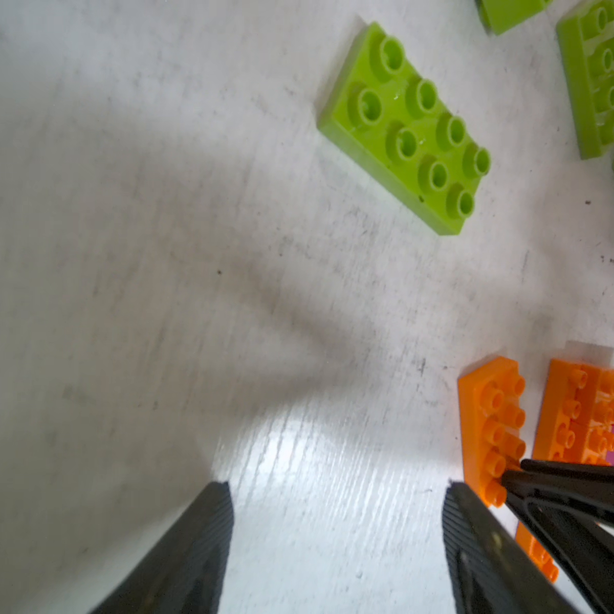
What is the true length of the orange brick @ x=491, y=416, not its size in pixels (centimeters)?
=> 6.6
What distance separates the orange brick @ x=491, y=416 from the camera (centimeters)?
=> 15.7
